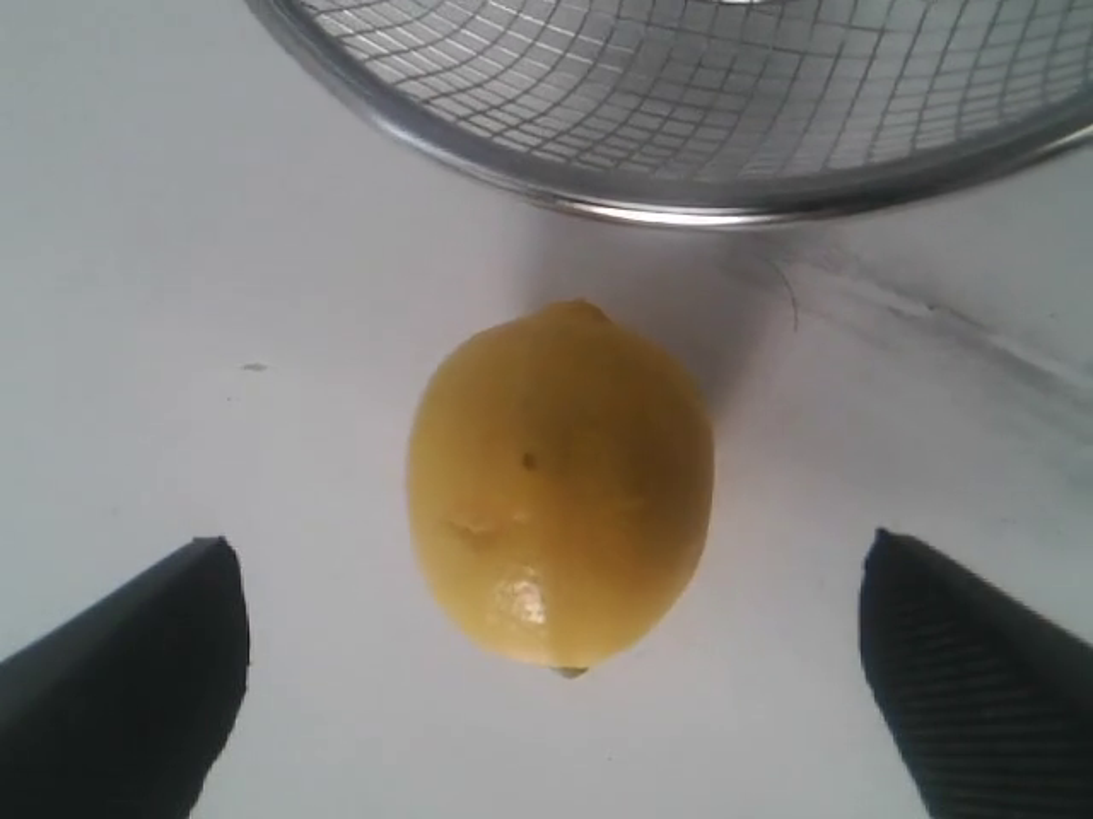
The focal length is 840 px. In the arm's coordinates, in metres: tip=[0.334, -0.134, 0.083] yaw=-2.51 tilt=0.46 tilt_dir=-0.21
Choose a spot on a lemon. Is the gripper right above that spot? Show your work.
Lemon: pixel (561, 482)
Where the gripper would land: (584, 568)
Gap right in the picture ≈ -0.004 m
Gap up in the picture ≈ 0.014 m
Picture right, in the arm's axes = (cos(yaw), sin(yaw)) = (cos(-2.51), sin(-2.51)) = (-0.807, -0.590)
Picture up, in the arm's axes = (-sin(yaw), cos(yaw)) = (0.590, -0.807)
Move = gap right × picture right + gap up × picture up = -0.004 × (-0.807, -0.590) + 0.014 × (0.590, -0.807) = (0.011, -0.009) m
Goal = tip + move = (0.334, -0.134) + (0.011, -0.009) = (0.345, -0.143) m
Distance to move = √(0.011² + (-0.009)²) = 0.014 m
Lined up (within 0.02 m)? 0.014 < 0.02, so yes
